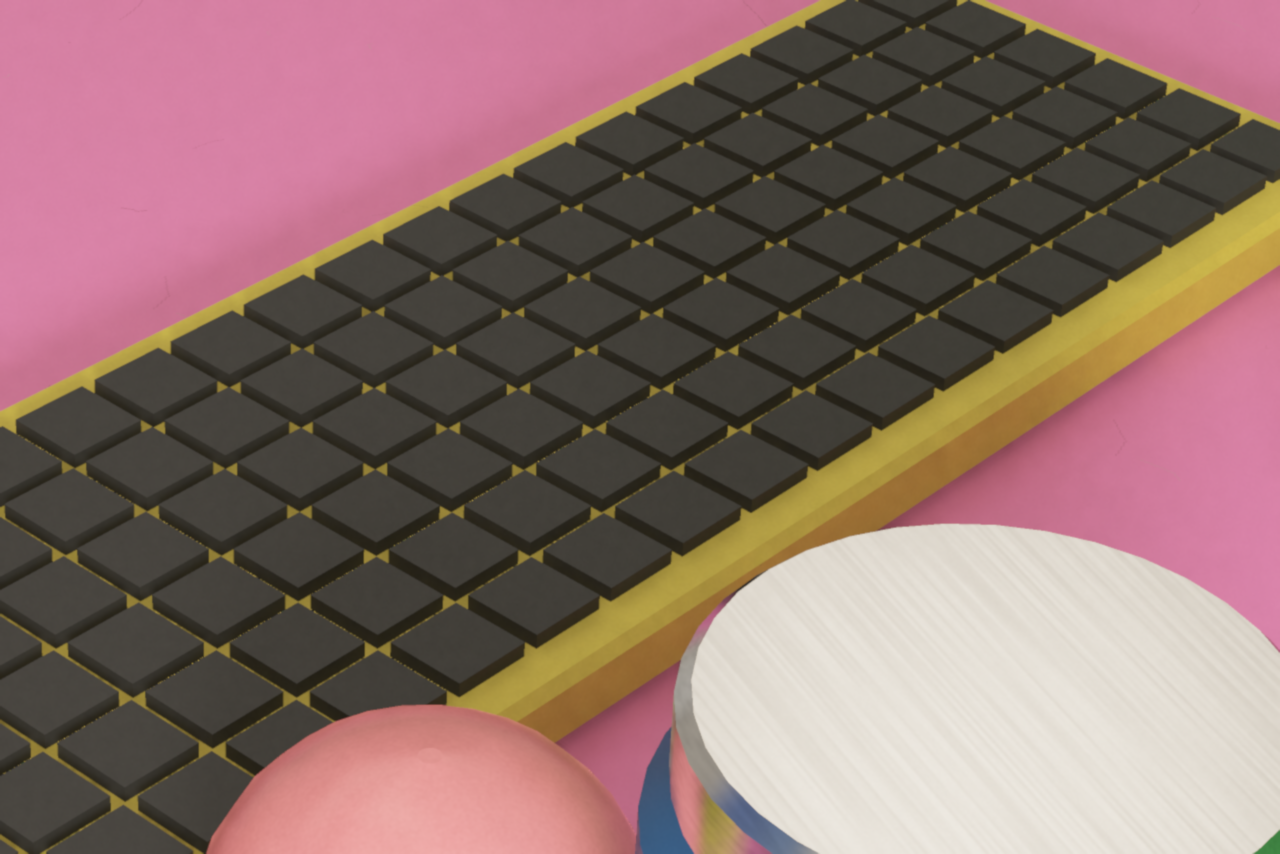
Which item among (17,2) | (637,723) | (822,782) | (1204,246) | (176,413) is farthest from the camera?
(17,2)

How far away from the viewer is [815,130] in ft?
2.554

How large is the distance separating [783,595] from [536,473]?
212 mm

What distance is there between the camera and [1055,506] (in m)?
0.697

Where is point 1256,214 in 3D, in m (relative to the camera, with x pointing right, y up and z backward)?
(0.127, 0.044, -0.764)

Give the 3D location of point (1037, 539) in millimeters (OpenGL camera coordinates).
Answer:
(51, -14, -476)

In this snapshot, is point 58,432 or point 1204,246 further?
point 1204,246

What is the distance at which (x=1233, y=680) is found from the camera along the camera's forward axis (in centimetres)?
45.3

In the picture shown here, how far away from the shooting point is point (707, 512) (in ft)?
2.163

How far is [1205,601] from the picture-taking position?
0.466m

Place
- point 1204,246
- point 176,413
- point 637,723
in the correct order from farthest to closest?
point 1204,246
point 176,413
point 637,723

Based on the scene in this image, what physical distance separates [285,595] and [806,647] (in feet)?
0.643

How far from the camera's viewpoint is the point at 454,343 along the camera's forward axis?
0.707 metres

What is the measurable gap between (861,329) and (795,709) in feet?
0.906

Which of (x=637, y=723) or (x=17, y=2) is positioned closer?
(x=637, y=723)

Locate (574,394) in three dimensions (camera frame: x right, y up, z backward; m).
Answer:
(-0.012, 0.006, -0.689)

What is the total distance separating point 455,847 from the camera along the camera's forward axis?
1.660 ft

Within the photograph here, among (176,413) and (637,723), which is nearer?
(637,723)

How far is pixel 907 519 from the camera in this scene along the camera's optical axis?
690 mm

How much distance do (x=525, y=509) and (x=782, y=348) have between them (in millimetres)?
74

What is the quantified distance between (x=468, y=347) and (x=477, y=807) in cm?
20.3

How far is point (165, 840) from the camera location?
57.7 cm

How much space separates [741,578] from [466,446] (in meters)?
0.058
